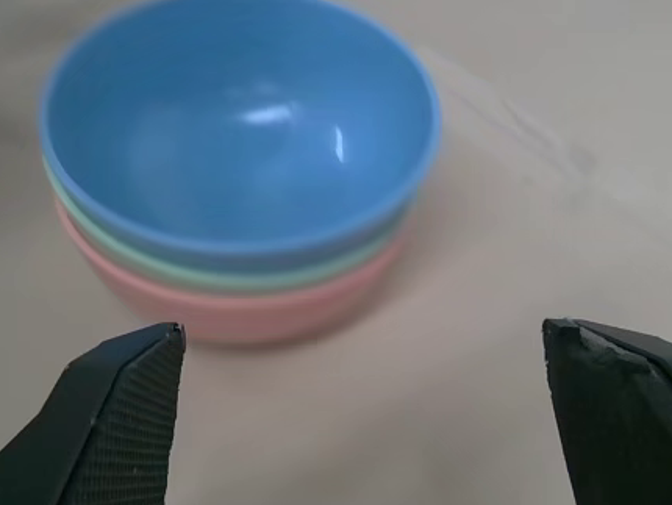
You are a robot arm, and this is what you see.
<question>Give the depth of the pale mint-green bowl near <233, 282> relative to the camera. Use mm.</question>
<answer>Looks like 192 millimetres.</answer>
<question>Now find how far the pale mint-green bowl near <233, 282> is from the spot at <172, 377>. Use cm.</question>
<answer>They're about 9.8 centimetres apart.</answer>
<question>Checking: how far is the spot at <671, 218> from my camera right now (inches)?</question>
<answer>I'd estimate 13.3 inches.</answer>
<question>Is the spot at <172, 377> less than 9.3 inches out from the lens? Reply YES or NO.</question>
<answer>YES</answer>
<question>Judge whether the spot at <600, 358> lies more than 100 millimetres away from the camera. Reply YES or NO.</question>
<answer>NO</answer>
